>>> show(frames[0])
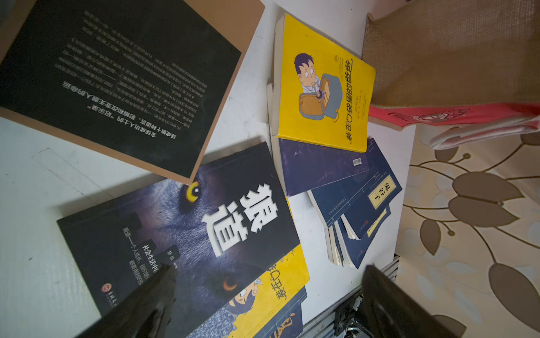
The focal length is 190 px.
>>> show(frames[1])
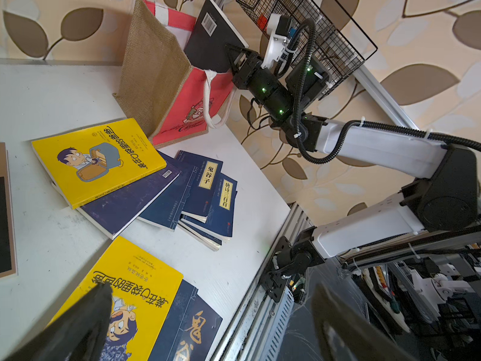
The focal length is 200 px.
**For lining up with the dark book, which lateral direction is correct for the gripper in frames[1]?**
Left

